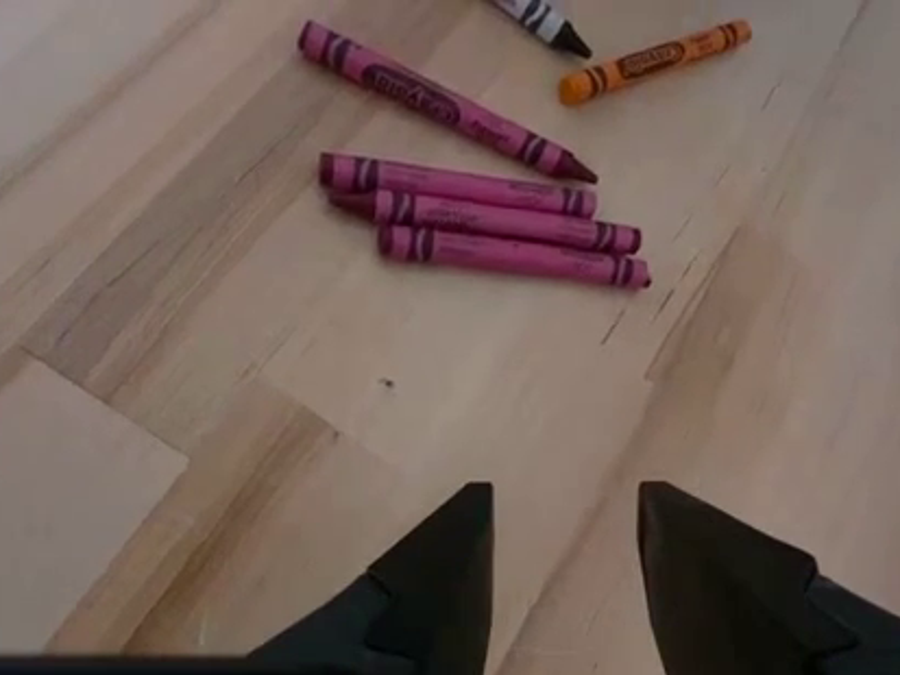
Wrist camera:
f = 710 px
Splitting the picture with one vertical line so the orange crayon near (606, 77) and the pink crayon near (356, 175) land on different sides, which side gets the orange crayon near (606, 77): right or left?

Right.

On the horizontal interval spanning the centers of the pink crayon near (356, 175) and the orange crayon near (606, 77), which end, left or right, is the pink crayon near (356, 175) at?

Left.

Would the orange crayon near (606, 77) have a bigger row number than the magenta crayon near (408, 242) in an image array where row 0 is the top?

No.

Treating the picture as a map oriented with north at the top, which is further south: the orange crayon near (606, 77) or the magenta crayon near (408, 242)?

The magenta crayon.

